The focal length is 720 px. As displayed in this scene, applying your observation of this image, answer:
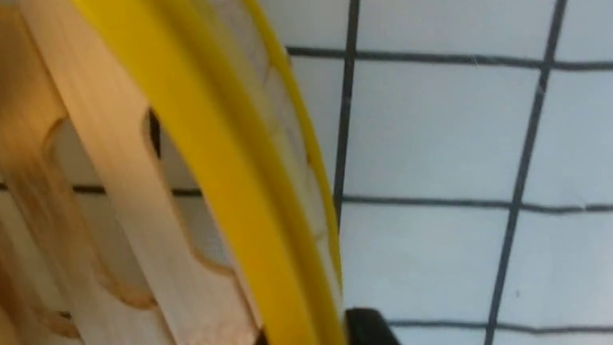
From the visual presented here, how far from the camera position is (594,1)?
17.7 cm

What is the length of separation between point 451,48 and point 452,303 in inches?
2.98

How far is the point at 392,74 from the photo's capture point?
0.601ft

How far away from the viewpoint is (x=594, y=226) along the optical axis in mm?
202

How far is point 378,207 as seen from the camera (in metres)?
0.198

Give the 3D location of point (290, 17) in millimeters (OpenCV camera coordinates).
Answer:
(-4, -38, 177)

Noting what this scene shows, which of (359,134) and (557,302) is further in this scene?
(557,302)

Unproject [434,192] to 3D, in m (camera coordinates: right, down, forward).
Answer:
(0.035, 0.005, 0.197)

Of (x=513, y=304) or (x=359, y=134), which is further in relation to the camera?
(x=513, y=304)

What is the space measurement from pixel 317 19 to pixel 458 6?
34 mm

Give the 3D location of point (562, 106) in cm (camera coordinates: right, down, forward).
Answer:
(6.6, -1.7, 18.8)

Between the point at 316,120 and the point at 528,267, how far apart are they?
0.075 metres

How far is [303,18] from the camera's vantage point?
17.7 cm

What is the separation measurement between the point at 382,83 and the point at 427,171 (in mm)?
28

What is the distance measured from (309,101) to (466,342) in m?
0.089

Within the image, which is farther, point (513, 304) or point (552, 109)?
point (513, 304)

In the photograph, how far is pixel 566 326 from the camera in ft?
0.706

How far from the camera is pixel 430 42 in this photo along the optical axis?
7.09 inches

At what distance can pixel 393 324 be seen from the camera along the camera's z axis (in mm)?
214

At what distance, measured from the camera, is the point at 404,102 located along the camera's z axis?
186 millimetres
